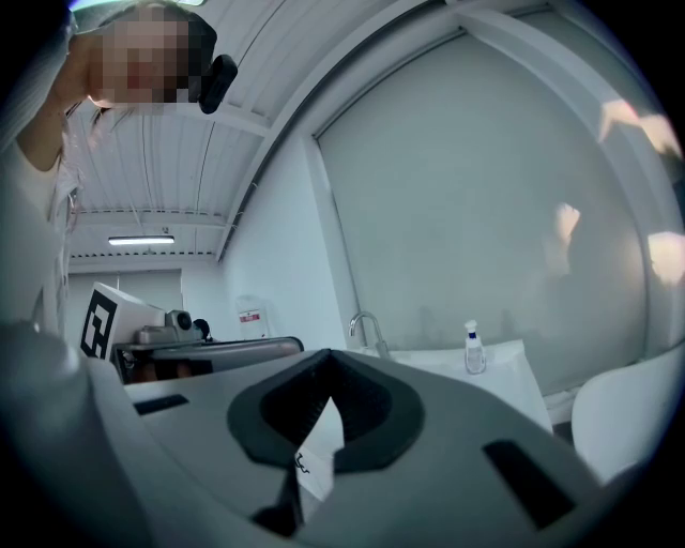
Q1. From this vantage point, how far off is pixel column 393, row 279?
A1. Roughly 32.2 inches from the viewpoint.

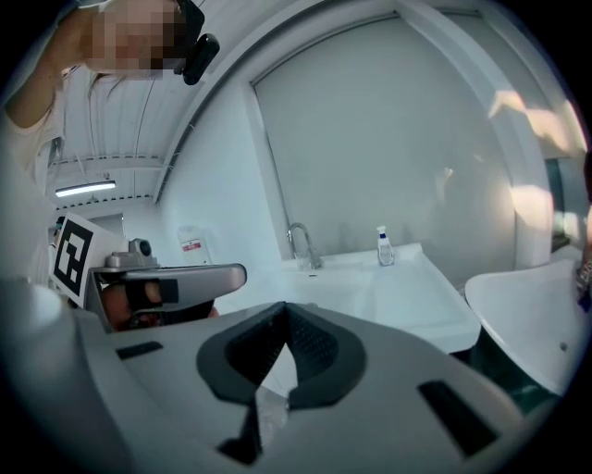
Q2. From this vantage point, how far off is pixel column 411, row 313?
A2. Roughly 10.4 inches from the viewpoint.

